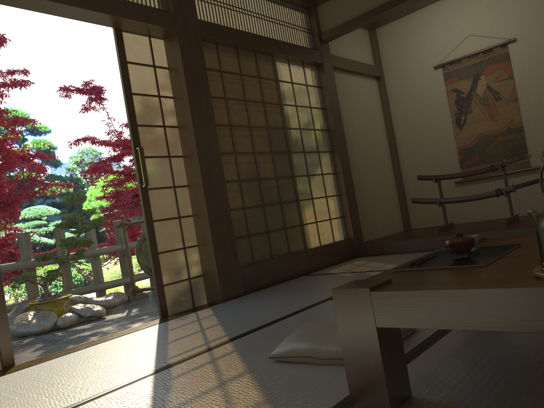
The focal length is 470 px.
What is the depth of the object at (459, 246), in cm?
157.3
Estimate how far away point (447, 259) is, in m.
1.62
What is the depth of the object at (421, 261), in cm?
167.2
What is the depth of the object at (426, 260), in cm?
166.0
